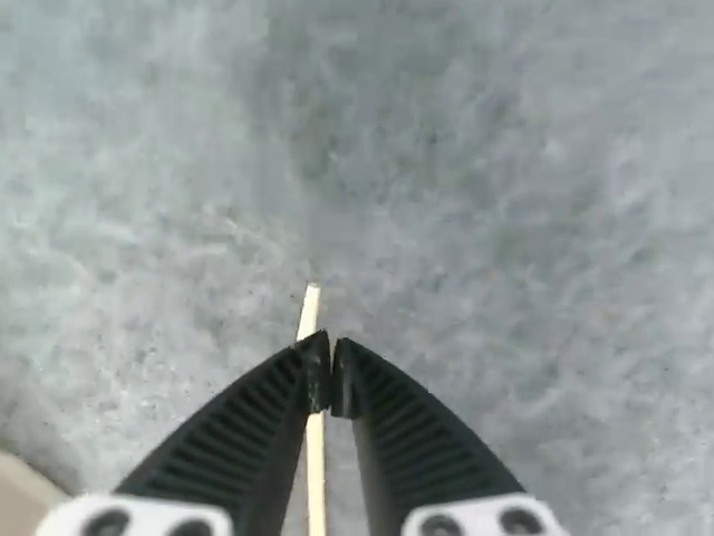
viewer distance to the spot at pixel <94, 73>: 15.1cm
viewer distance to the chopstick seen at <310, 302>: 16.9cm
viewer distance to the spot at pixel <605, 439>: 17.4cm
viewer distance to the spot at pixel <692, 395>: 16.7cm
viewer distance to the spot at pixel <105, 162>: 15.9cm
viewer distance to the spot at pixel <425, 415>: 10.1cm
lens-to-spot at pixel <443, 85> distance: 14.6cm
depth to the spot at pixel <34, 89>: 15.4cm
